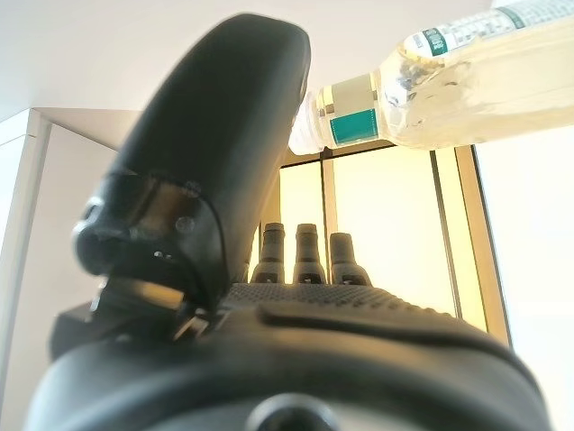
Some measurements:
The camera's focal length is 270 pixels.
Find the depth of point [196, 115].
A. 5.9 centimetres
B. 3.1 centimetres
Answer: A. 5.9 centimetres
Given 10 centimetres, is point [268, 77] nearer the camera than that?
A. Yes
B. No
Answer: A. Yes
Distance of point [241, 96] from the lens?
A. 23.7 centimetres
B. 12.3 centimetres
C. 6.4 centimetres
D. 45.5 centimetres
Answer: C. 6.4 centimetres
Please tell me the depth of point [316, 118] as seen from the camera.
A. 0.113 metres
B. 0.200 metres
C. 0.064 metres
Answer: B. 0.200 metres
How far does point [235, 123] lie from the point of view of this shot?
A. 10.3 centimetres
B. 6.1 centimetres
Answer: B. 6.1 centimetres
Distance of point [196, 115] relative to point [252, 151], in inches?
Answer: 0.6 inches
